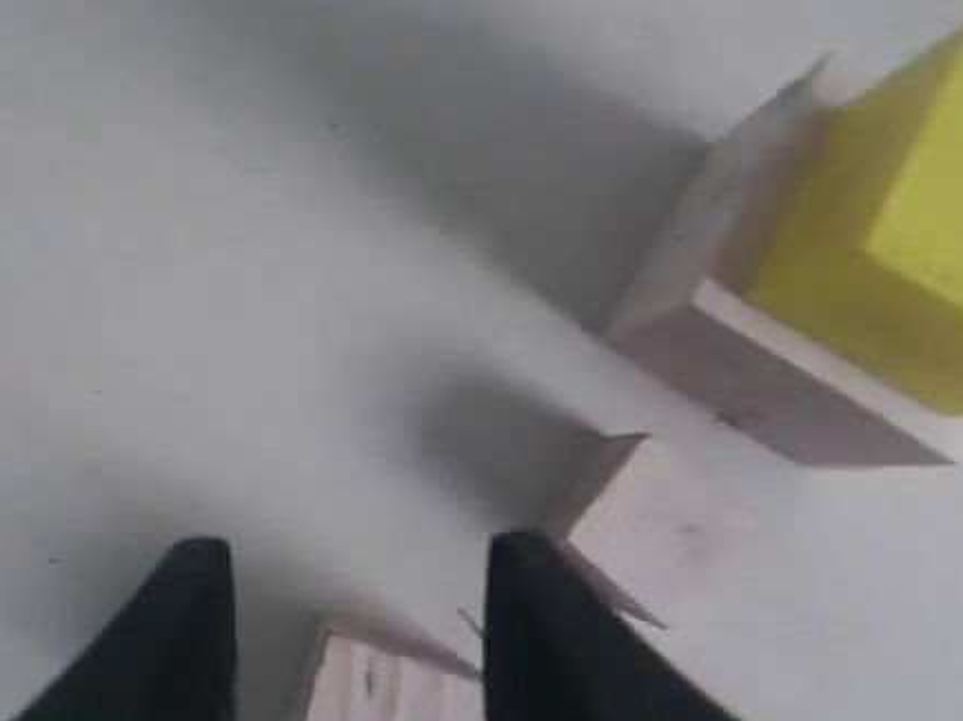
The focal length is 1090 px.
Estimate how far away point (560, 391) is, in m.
0.353
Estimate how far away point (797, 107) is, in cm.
28.5
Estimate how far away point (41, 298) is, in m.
0.352
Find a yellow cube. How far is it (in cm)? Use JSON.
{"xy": [915, 254], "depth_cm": 21.8}
